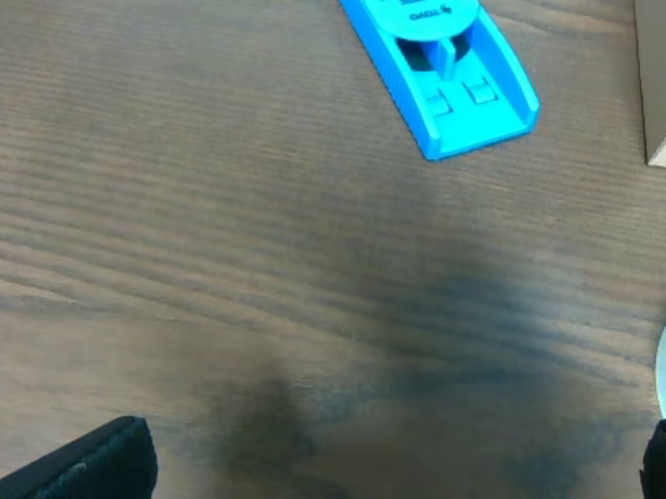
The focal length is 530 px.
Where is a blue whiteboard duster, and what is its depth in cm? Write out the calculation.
Pixel: (450, 72)
Edges: (380, 75), (488, 16)
Size in the image = sqrt((488 - 380)^2 + (75 - 16)^2) = 123 px
Physical size: about 5.4 cm
Depth = focal length * physical size / size in the image = 530 * 5.4 / 123 = 23.3 cm
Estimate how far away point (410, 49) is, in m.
0.235
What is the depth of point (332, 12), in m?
0.267
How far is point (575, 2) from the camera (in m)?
0.281
